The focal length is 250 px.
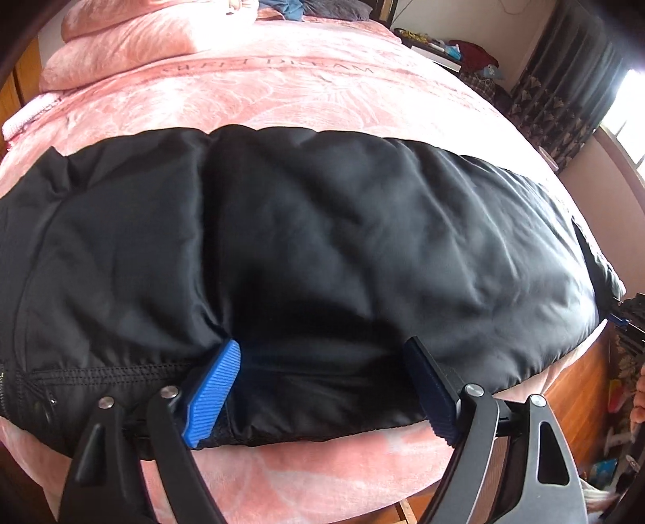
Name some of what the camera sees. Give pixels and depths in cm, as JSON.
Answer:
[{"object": "plush pink bed cover", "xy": [250, 93], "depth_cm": 24.1}]

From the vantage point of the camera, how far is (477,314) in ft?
0.42

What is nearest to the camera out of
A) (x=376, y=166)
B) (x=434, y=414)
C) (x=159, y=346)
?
(x=434, y=414)

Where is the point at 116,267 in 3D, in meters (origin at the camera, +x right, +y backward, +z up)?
(-0.112, -0.100, 0.002)

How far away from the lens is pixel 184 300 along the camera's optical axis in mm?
102

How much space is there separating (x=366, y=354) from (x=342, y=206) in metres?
0.08

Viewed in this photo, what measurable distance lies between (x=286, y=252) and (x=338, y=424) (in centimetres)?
8.5

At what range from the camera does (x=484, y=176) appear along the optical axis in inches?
7.34

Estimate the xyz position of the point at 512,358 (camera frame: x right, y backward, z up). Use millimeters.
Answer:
(132, -123, -59)

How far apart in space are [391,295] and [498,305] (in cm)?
8.8

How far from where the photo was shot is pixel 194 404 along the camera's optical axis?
6.4cm

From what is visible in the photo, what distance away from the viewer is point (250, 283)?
0.369 ft

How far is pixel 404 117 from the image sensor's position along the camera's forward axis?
0.27 meters

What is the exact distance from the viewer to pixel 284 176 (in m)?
0.13

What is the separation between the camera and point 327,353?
0.359ft

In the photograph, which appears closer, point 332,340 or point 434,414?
point 434,414

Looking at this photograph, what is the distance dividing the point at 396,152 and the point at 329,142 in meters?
0.05
